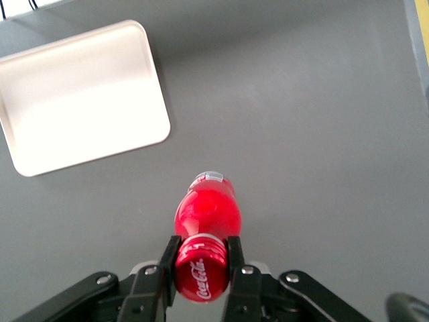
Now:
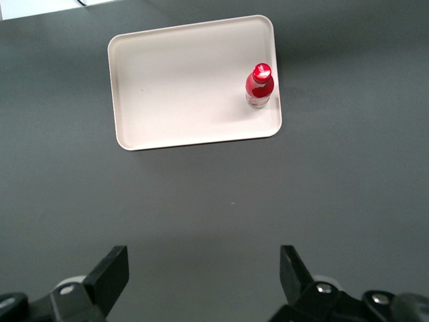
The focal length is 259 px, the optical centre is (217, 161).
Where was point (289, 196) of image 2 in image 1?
hidden
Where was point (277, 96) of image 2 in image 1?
[161, 99]
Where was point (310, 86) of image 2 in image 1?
[193, 84]
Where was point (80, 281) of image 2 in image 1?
on the gripper
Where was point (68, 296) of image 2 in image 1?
on the gripper
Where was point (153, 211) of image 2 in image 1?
[66, 231]
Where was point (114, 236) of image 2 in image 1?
[34, 261]
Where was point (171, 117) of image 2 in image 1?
[66, 136]
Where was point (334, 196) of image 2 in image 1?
[235, 188]
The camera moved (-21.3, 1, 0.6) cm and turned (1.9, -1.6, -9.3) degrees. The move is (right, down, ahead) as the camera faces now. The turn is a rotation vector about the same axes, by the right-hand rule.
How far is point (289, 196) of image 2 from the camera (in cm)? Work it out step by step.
In image 1: hidden, so can't triangulate
Depth by eye ≈ 57.3 cm
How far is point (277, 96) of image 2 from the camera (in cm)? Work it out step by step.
In image 1: (161, 99)
Lens distortion: small
Without the rotation = (161, 99) rotated by (-1.9, 1.6, 9.3) degrees = (179, 101)
Disparity in x = 179 - 277 = -98 px
Pixels from centre = 179 - 217 = -38 px
Depth = (focal length · move right - pixels from centre · move ahead) / disparity = (259 · (-21.3) - (-38) · 0.6) / (-98) = (-5516.7 - (-22.8)) / (-98) = -5493.9 / (-98) = 56.1 cm
